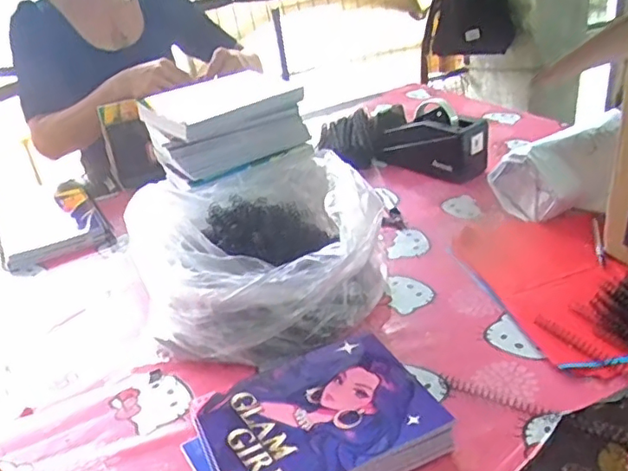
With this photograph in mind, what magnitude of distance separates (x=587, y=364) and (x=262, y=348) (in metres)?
0.331

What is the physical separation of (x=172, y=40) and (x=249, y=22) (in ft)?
1.697

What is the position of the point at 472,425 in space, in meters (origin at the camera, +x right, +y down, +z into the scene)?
(0.141, 0.169, 0.529)

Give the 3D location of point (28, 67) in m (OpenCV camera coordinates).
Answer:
(-0.618, -0.362, 1.283)

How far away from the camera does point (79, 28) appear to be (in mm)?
1323

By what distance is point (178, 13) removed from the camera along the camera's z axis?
57.36 inches

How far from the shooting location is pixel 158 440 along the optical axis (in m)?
0.576

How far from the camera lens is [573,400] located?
559 mm

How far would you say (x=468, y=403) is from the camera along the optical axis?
564 millimetres

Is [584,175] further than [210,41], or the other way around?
[210,41]

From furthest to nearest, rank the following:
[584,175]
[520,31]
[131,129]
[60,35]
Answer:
[520,31]
[60,35]
[131,129]
[584,175]

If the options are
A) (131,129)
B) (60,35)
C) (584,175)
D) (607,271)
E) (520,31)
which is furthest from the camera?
(520,31)

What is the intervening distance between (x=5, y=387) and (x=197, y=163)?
0.366 meters

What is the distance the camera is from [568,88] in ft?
8.104

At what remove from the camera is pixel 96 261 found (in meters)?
0.899

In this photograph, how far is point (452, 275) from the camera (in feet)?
2.505

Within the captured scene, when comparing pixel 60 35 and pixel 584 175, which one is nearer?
pixel 584 175

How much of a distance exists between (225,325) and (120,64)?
1.001m

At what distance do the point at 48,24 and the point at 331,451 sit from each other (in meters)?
1.151

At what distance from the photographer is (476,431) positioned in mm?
525

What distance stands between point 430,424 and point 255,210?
0.319 meters

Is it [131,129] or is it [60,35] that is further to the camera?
[60,35]

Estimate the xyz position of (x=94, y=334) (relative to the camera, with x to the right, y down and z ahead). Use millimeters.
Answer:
(-267, 121, 722)
